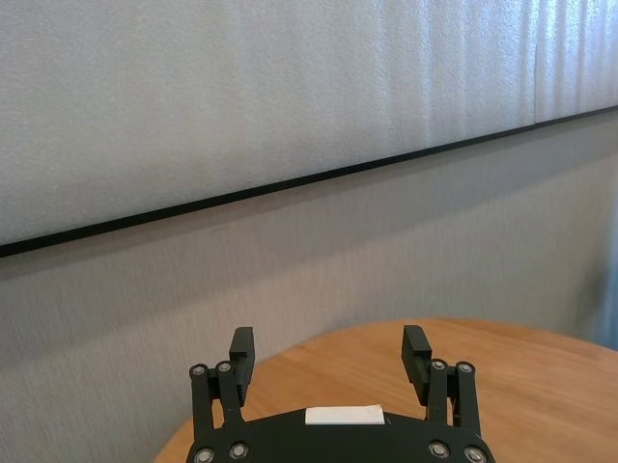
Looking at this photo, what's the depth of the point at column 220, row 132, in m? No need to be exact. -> 0.44
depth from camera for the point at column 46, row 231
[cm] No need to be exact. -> 37
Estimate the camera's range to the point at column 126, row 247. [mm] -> 424
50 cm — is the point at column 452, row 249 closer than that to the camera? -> no
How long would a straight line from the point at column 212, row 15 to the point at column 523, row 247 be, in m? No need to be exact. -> 0.80
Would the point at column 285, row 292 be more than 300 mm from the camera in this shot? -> yes
